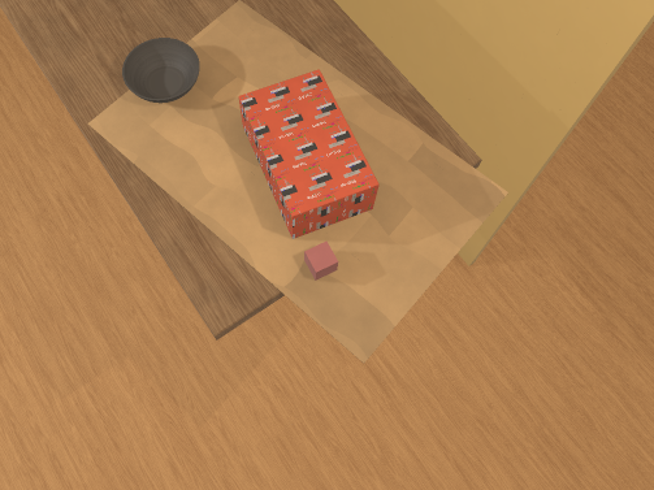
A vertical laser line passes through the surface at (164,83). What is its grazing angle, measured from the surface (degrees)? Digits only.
90
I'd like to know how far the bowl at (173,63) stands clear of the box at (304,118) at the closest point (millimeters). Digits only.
96
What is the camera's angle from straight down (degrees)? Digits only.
22
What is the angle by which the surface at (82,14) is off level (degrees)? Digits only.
0
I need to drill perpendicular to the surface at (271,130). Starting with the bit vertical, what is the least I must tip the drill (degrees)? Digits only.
0
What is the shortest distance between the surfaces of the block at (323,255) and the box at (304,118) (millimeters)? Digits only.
35
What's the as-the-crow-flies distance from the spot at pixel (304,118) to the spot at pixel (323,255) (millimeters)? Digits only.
211
